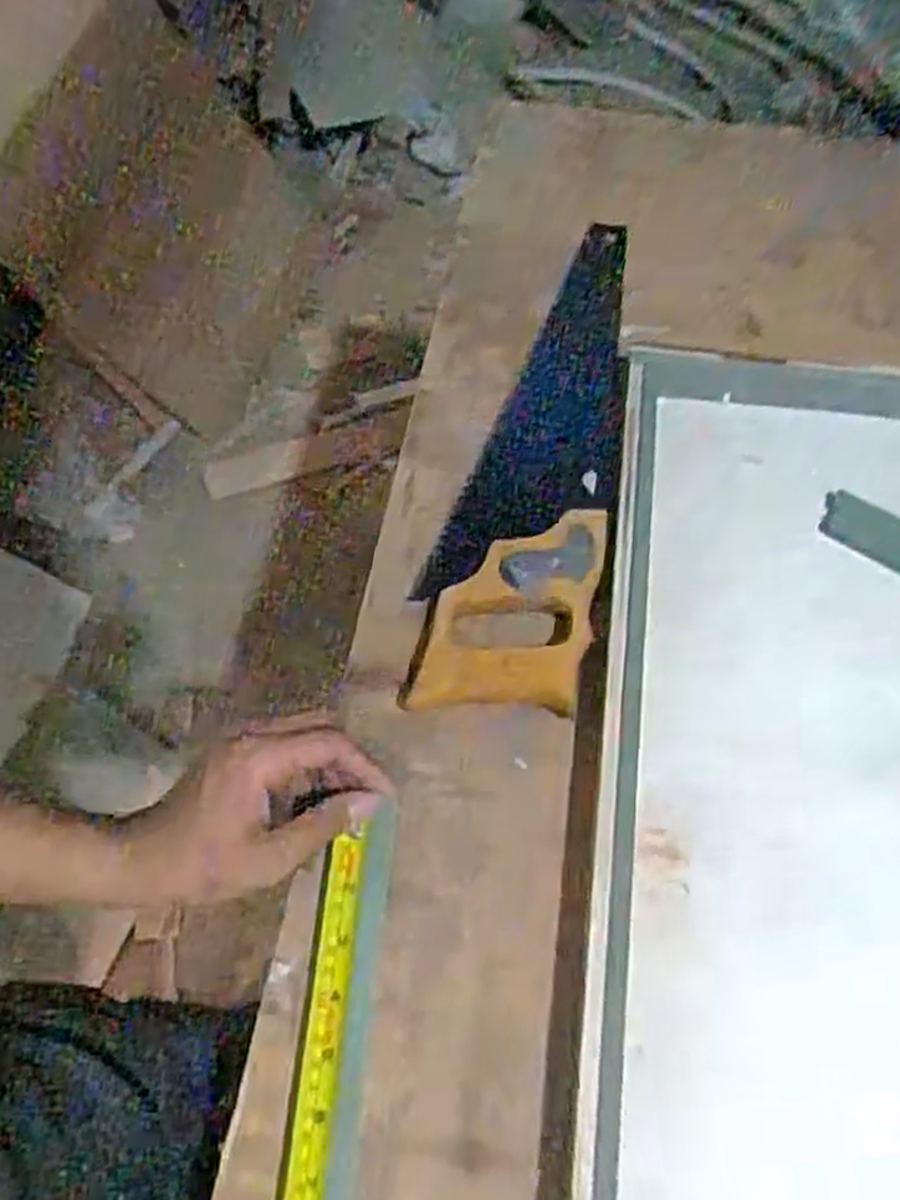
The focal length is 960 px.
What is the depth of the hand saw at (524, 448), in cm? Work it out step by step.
Opposite edges: (593, 223), (496, 701)
Real size: about 30.9 cm
Size in pixels = sqrt((593 - 496)^2 + (701 - 223)^2) = 488 px
Distance from the camera = focal length * real size / size in pixels = 960 * 30.9 / 488 = 60.8 cm
